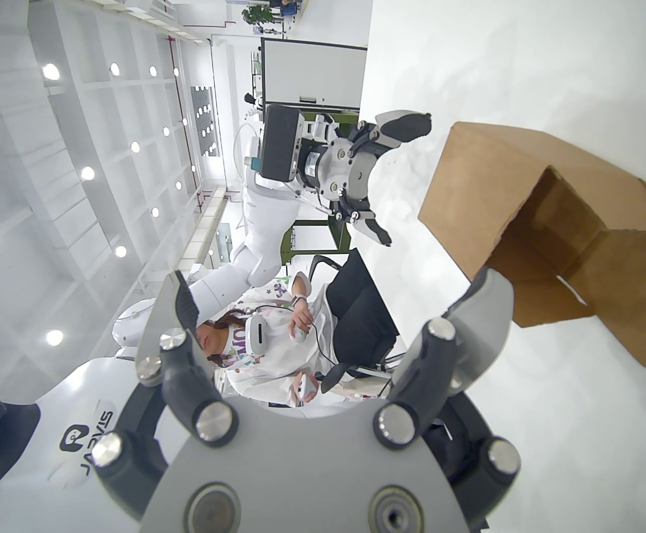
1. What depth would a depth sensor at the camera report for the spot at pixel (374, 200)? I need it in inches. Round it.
20 inches
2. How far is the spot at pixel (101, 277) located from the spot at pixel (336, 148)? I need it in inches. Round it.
209 inches
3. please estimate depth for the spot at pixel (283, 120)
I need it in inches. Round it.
8 inches
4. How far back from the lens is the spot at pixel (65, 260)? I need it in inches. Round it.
141 inches
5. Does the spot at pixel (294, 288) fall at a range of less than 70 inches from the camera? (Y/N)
Y
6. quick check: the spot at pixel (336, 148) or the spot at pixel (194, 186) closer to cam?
the spot at pixel (336, 148)
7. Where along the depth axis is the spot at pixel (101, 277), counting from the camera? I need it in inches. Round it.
156 inches
